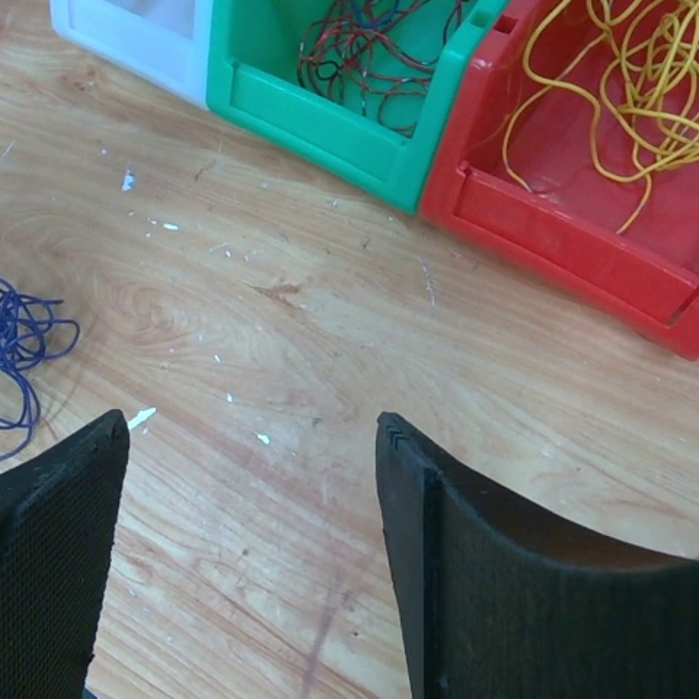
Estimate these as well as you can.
Operator: Within the frame, could more equal-width items be lined up side by side to the left of the white plastic bin at x=149, y=35 than to its right?
Robot: No
Operator: If you push the white plastic bin at x=149, y=35 toward the centre of the photo, on which side of it are you, left or right?
Robot: Left
